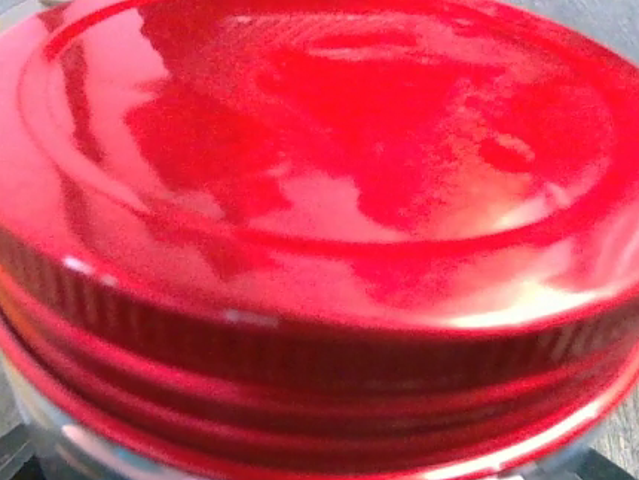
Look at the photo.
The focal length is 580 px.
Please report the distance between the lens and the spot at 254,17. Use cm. Looks like 6.9 cm.
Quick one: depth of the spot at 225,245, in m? Around 0.041 m.
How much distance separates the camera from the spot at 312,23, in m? It's about 0.069 m away.
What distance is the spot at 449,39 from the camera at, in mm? Close to 69 mm.
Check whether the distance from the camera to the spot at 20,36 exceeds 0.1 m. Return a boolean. False
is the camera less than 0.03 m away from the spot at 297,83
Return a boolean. False
